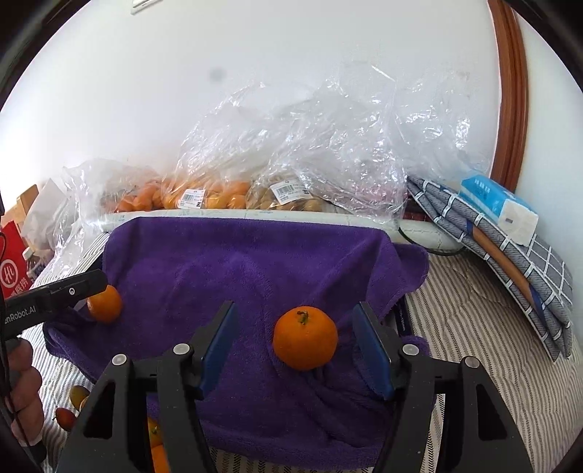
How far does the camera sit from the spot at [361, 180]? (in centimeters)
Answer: The camera is 26.5 centimeters from the spot at [361, 180].
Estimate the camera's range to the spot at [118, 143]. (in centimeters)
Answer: The spot at [118, 143] sits about 35.7 centimeters away.
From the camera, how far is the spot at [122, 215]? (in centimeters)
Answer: Somewhere near 28.7 centimeters.
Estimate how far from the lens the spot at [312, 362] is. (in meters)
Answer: 0.126 meters from the camera.
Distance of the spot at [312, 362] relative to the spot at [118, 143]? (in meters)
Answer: 0.576 meters
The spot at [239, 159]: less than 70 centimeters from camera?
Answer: Yes
